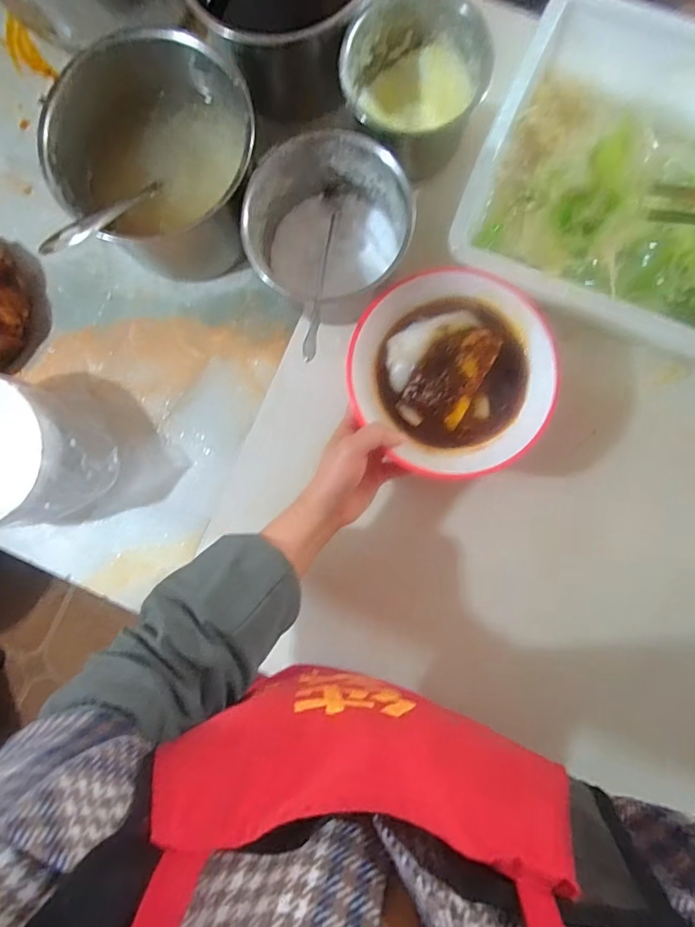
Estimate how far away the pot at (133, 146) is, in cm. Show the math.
Edge pixels: (171, 27), (171, 280)
True size ≈ 26.3 cm
Size in the image = 280 - 27 = 253 px
Focal length ≈ 500 px
Depth = focal length * true size / size in the image = 500 * 26.3 / 253 = 52.0 cm
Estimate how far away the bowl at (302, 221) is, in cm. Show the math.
Edge pixels: (330, 128), (330, 325)
True size ≈ 20.3 cm
Size in the image = 325 - 128 = 197 px
Depth = focal length * true size / size in the image = 500 * 20.3 / 197 = 51.5 cm
